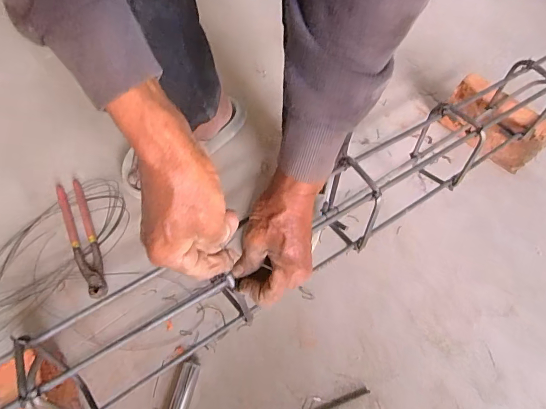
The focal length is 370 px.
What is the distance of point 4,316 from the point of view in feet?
1.75

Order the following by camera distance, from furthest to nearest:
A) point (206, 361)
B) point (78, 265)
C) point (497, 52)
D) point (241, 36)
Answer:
point (497, 52) > point (241, 36) > point (78, 265) > point (206, 361)

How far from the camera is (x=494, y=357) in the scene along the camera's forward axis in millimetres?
554

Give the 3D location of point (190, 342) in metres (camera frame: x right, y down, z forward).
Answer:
(-0.124, 0.208, 0.544)

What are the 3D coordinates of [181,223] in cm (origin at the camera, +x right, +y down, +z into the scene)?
(-6.6, 1.4, 26.7)

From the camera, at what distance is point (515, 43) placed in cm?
124.9

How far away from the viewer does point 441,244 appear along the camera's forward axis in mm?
670

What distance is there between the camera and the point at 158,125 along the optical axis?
9.75 inches

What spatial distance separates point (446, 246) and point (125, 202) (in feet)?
1.90

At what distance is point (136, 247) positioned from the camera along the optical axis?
611 millimetres

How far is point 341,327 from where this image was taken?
57.0 cm

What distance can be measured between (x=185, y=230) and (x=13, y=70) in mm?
761

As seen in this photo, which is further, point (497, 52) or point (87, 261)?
point (497, 52)

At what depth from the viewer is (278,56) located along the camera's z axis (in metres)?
0.99

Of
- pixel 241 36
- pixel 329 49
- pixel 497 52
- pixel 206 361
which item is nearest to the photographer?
pixel 329 49

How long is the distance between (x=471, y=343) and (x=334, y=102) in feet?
1.59

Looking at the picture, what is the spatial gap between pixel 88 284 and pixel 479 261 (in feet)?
2.17

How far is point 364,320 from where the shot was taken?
0.57 metres

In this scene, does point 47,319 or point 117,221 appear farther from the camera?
point 117,221

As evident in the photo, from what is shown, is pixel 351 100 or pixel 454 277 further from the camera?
pixel 454 277

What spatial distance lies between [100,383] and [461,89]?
2.592 feet

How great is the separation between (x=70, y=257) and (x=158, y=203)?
16.84 inches

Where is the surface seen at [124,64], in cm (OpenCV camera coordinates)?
(-9.2, -8.6, 23.6)
